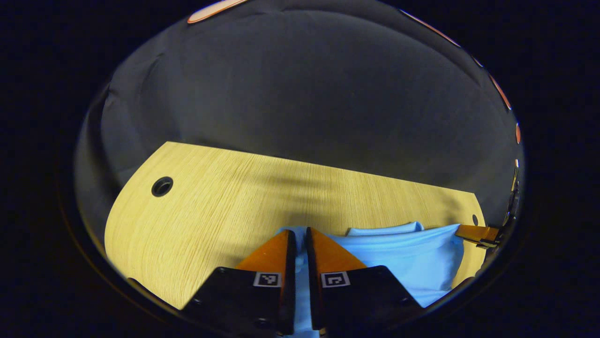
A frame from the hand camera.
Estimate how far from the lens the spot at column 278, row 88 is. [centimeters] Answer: around 18.8 cm
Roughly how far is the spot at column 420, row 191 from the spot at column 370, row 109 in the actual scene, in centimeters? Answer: around 26.5 cm
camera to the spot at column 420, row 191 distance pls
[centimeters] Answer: around 28.0 cm
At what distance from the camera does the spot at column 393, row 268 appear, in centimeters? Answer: around 14.1 cm
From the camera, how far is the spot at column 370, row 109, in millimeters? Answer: around 190 mm
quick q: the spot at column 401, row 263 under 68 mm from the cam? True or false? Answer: false
